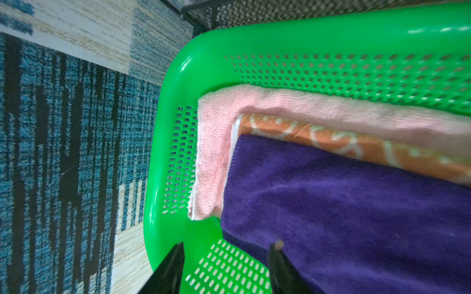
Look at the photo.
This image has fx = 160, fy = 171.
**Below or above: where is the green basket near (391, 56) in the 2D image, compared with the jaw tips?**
above

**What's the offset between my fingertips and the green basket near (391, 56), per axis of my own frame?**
0.107 meters to the right, 0.086 meters up, 0.054 meters forward

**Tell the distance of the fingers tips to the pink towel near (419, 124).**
0.174 meters

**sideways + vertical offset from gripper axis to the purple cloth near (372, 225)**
0.115 meters to the right, 0.024 meters down

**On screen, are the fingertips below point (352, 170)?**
yes

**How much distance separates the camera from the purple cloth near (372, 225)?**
0.128 meters

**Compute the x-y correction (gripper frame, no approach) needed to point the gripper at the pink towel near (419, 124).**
0.158 meters to the right, 0.040 meters up

